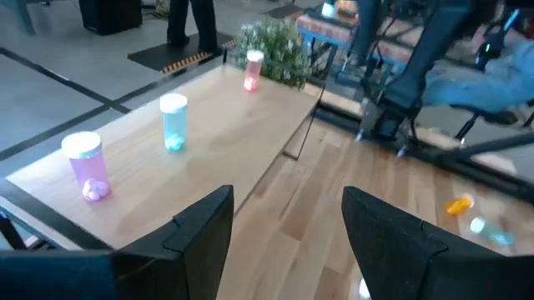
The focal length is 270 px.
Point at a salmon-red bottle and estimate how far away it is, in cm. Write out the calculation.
Pixel: (251, 70)
Opposite edges: (252, 91), (255, 50)
Size in the image = sqrt((255 - 252)**2 + (91 - 50)**2) = 41 px
True size ~ 6.6 cm
Distance = focal length * true size / size in the image = 270 * 6.6 / 41 = 43.5 cm
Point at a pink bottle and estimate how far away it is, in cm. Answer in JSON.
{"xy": [88, 167], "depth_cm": 22.0}
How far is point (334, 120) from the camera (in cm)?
71.0
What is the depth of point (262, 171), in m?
0.31
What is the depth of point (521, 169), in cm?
69.9
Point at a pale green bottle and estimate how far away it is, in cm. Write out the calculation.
Pixel: (173, 122)
Opposite edges: (173, 92), (173, 152)
Size in the image = 152 - 92 = 60 px
True size ~ 6.7 cm
Distance = focal length * true size / size in the image = 270 * 6.7 / 60 = 30.1 cm
